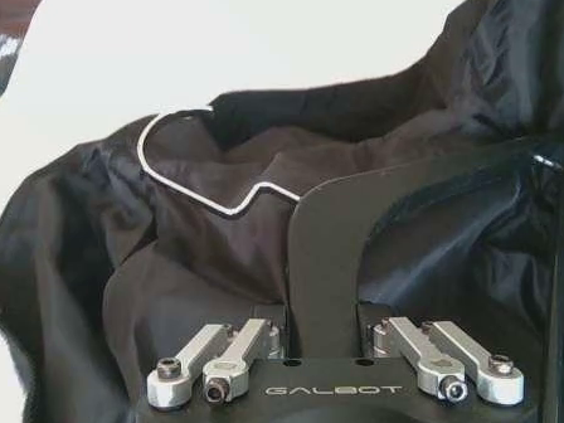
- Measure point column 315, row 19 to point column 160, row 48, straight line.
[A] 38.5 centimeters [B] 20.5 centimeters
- [A]
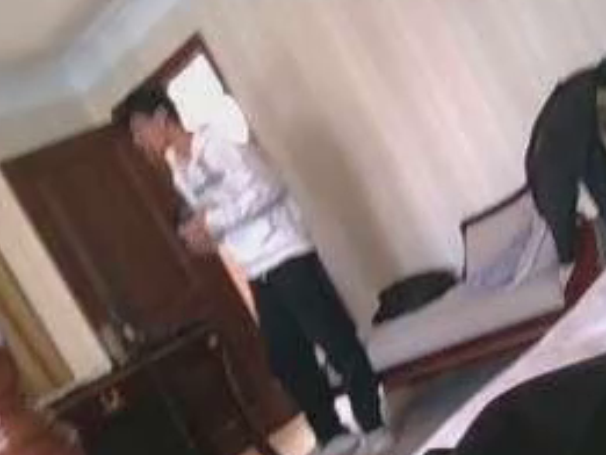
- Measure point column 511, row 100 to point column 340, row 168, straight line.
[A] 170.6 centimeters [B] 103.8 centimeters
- [B]
